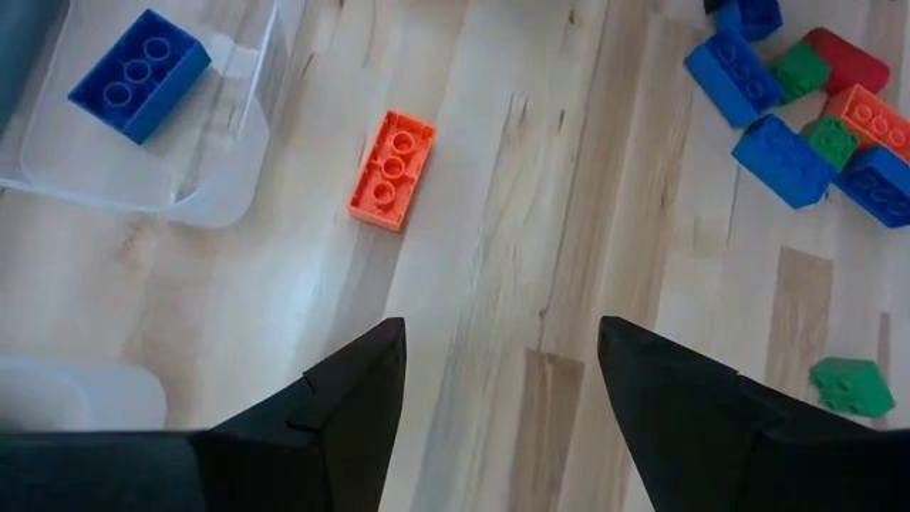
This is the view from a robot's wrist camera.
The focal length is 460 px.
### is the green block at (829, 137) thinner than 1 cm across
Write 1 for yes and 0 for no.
0

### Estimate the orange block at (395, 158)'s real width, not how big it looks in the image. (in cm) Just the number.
3.2

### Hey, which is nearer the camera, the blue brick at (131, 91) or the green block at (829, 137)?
blue brick

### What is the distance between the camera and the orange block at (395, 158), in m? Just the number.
0.266

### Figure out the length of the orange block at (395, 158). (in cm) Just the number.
6.7

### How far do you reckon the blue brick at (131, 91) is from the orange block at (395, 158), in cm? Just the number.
14.3

